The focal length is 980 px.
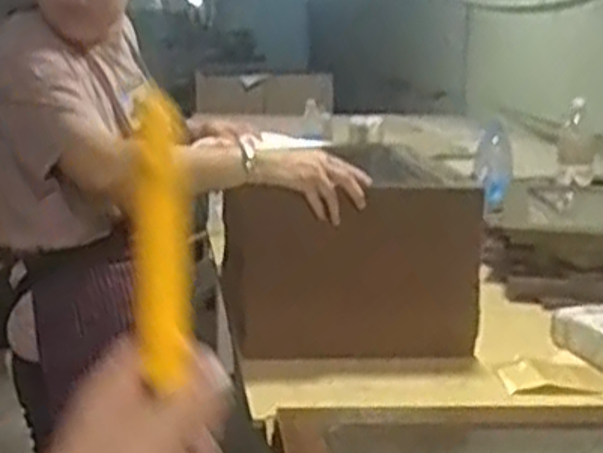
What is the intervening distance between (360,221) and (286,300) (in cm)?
15.4

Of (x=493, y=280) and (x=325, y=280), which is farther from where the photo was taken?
(x=493, y=280)

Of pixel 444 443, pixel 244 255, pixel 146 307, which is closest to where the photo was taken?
pixel 146 307

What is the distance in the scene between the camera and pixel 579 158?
2.591 m

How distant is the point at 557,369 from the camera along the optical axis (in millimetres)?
1473

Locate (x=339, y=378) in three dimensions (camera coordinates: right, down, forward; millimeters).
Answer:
(54, 220, 1426)

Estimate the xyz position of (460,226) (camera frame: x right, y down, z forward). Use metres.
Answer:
(0.232, 0.000, 1.452)

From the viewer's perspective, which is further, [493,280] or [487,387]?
[493,280]

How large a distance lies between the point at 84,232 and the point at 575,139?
149.7 cm

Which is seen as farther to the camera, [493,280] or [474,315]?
[493,280]

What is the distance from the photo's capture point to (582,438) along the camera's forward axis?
47.46 inches

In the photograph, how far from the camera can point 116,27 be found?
144.3 centimetres

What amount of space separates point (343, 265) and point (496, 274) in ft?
1.774

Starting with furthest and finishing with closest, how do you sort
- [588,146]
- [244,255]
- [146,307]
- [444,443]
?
[588,146]
[244,255]
[444,443]
[146,307]

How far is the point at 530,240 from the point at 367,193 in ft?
1.809

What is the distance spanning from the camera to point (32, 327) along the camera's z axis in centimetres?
156.2

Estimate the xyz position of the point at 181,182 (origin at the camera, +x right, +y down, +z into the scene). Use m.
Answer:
(-0.160, -0.058, 1.301)

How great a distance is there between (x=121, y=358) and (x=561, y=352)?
1.171 metres

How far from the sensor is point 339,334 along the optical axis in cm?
147.2

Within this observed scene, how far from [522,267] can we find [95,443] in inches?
59.95

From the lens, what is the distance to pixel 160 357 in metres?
0.438

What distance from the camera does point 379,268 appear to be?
1443mm

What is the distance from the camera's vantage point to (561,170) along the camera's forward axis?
2.562 metres
